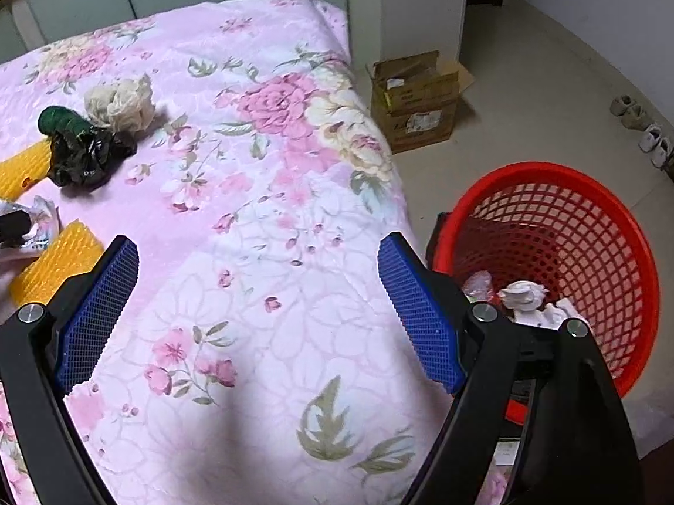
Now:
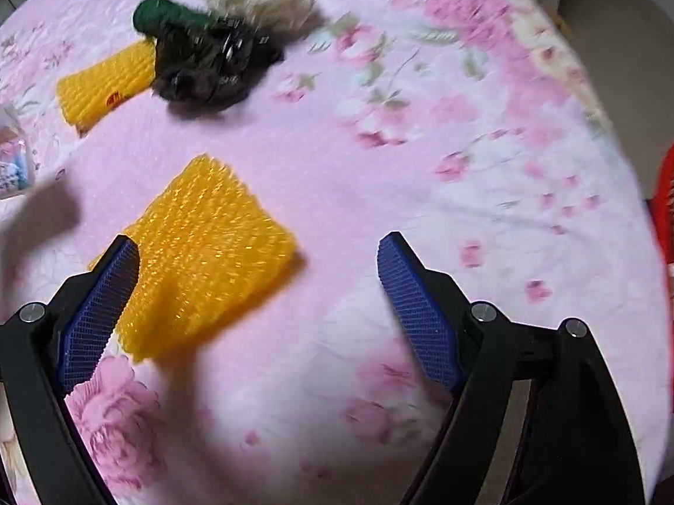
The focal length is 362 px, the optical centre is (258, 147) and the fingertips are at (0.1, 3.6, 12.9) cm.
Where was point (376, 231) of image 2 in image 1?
[169, 266]
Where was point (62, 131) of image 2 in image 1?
out of view
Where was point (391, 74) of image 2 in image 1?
[201, 161]
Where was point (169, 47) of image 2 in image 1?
[57, 149]
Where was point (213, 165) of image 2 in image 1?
[80, 227]
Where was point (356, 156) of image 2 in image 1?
[167, 219]
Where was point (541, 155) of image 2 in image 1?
[295, 211]
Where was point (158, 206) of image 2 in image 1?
[48, 252]
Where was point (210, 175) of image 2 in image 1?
[78, 232]
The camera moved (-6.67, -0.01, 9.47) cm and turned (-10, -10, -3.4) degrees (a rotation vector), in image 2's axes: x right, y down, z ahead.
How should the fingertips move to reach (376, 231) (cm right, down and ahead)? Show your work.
Same point in image 1: (169, 266)
Lens distortion: too large to triangulate
Depth by eye ~ 13.4 cm
Right of the camera ~ 4.6 cm
Down from the camera ~ 3.3 cm
Offset = (right, down, depth) - fingertips = (4.6, 3.3, 13.4) - (0.1, 3.6, 12.9) = (4.5, -0.3, 0.5) cm
Is that point where the fingertips would close? maybe
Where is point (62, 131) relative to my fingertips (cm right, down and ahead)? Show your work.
Same point in image 1: out of view, so can't triangulate
Depth by eye ~ 23.2 cm
Right of the camera ~ -14.0 cm
Down from the camera ~ -1.2 cm
Offset = (right, down, depth) - fingertips = (-14.0, -1.2, 23.2) - (0.1, 3.6, 12.9) = (-14.1, -4.8, 10.3) cm
Is that point where the fingertips would close? no
